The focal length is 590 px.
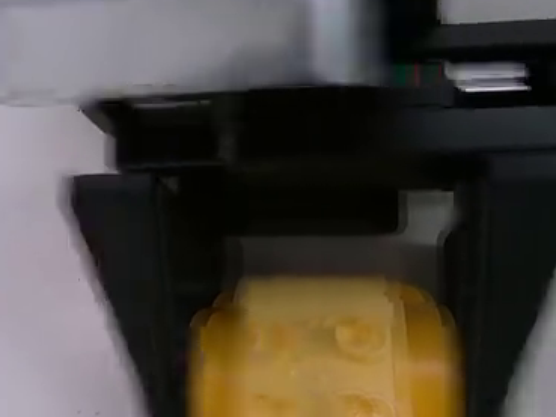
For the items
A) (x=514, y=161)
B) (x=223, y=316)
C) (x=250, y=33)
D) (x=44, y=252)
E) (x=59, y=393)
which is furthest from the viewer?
(x=44, y=252)

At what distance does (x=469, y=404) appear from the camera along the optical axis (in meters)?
0.109

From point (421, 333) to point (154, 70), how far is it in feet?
0.255

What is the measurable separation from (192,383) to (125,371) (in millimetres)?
40

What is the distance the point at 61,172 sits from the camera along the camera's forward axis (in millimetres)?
201

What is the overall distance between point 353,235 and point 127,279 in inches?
2.93

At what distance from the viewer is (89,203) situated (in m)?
0.118

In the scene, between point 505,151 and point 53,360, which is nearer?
point 505,151

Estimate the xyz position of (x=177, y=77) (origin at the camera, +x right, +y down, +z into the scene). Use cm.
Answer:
(-1.1, -1.5, 6.9)

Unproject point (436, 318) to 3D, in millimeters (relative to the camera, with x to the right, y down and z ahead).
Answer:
(33, 23, 122)

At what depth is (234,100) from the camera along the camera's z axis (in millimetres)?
111

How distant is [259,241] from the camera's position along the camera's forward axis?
0.579ft

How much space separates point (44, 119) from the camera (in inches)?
8.57

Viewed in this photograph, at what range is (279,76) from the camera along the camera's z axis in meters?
0.067

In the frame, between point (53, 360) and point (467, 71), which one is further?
point (53, 360)

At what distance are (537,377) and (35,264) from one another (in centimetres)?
14.6

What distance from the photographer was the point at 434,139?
0.106m

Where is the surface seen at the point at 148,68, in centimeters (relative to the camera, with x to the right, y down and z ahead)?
(-1.5, -1.6, 6.8)

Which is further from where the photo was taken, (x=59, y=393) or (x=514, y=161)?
(x=59, y=393)

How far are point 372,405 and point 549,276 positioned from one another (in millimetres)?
41

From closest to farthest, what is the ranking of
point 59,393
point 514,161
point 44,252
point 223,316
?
point 514,161 → point 223,316 → point 59,393 → point 44,252

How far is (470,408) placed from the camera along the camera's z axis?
0.358 feet
